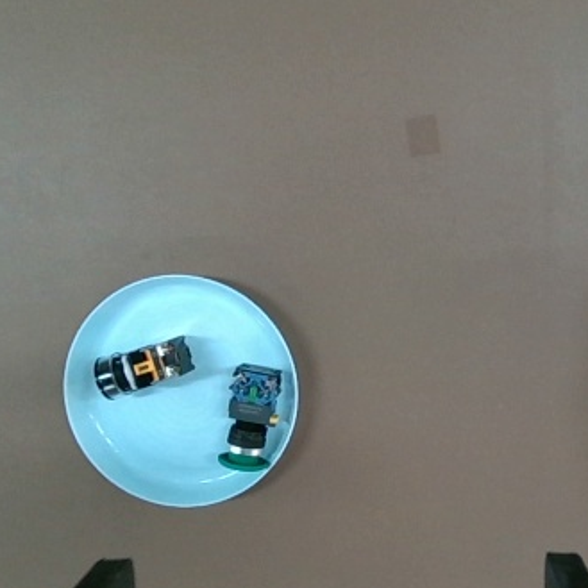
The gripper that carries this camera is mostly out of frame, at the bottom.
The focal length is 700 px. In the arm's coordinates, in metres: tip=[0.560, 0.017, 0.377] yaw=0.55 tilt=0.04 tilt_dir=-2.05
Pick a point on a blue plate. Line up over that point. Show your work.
Blue plate: pixel (154, 442)
Spot straight below the gripper: (392, 333)
Error right in the picture ≈ -0.196 m
Error up in the picture ≈ -0.088 m
Picture right, in the arm's axes = (cos(yaw), sin(yaw)) = (cos(0.55), sin(0.55)) = (0.853, 0.523)
Picture up, in the arm's axes = (-sin(yaw), cos(yaw)) = (-0.523, 0.853)
Move = error right × picture right + error up × picture up = -0.196 × (0.853, 0.523) + (-0.088) × (-0.523, 0.853) = (-0.121, -0.178) m
New position = tip + move = (0.560, 0.017) + (-0.121, -0.178) = (0.439, -0.161) m
Length of the move = √((-0.121)² + (-0.178)²) = 0.215 m
Lined up already (within 0.02 m)? 0.215 ≥ 0.02, so no
